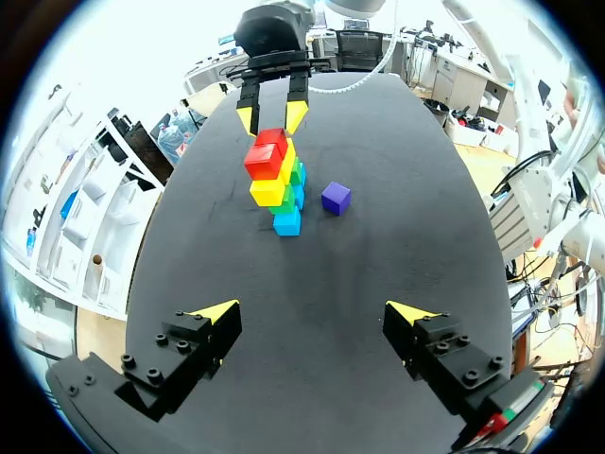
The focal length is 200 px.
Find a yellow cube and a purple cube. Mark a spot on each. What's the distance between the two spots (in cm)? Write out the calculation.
Yellow cube: at (267, 191), depth ≈ 20.9 cm
Purple cube: at (335, 196), depth ≈ 26.7 cm
Gap in the image plane ≈ 7.9 cm
Depth gap = 26.7 - 20.9 = 5.8 cm
Total distance = √(gap in the image plane² + depth gap²) = √(7.9² + 5.8²) = 9.8 cm
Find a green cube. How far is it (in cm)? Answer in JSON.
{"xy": [286, 207], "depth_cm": 24.7}
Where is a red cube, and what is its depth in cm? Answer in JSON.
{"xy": [263, 160], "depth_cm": 19.2}
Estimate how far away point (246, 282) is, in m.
0.256
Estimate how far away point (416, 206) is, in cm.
27.8
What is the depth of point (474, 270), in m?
0.217
